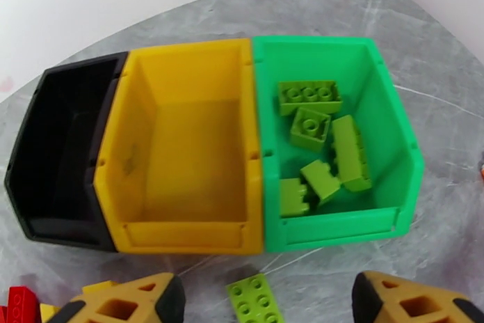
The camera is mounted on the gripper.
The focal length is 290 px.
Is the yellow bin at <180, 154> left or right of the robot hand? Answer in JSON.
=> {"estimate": "left"}
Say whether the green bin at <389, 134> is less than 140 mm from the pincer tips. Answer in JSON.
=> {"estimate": false}
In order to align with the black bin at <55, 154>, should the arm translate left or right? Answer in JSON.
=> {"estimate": "left"}
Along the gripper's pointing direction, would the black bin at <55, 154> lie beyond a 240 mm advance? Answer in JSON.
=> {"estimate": false}
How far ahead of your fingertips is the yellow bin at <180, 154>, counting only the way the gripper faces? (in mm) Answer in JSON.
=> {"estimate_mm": 187}
